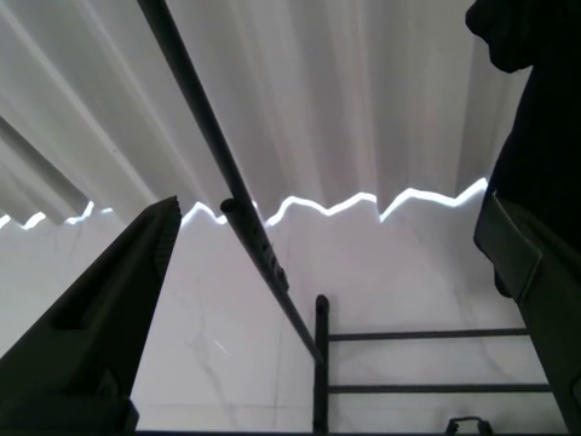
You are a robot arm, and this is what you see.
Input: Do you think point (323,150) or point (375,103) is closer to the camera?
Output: point (375,103)
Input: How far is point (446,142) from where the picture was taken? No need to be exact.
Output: 116 centimetres
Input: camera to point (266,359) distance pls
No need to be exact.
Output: 115 centimetres
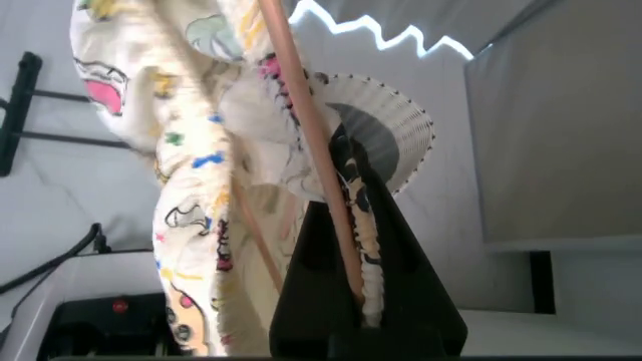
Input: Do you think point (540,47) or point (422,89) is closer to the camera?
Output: point (540,47)
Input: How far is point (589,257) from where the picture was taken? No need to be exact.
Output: 105 centimetres
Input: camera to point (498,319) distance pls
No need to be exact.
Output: 111 centimetres
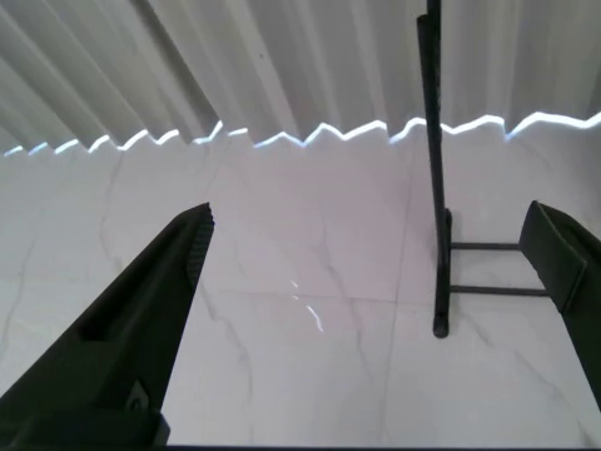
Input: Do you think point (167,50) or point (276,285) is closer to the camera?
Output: point (276,285)
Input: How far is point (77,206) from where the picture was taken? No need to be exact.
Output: 177 centimetres
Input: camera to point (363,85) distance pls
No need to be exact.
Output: 137 centimetres
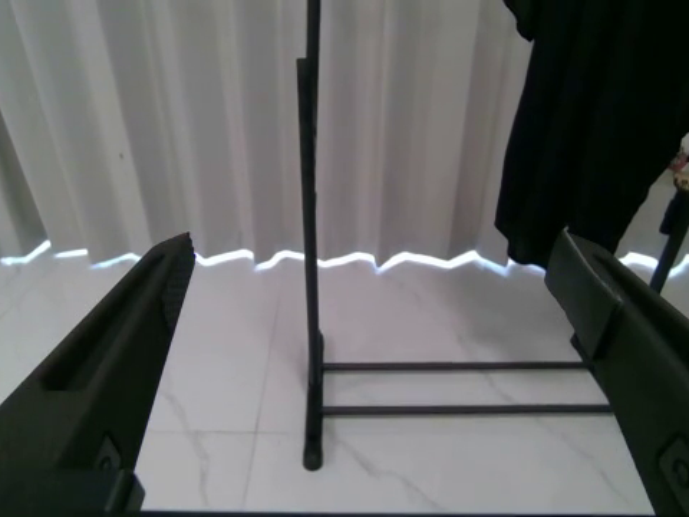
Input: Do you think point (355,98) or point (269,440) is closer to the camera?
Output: point (269,440)
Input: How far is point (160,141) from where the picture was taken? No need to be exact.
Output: 135 centimetres
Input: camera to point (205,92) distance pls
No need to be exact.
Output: 128 centimetres
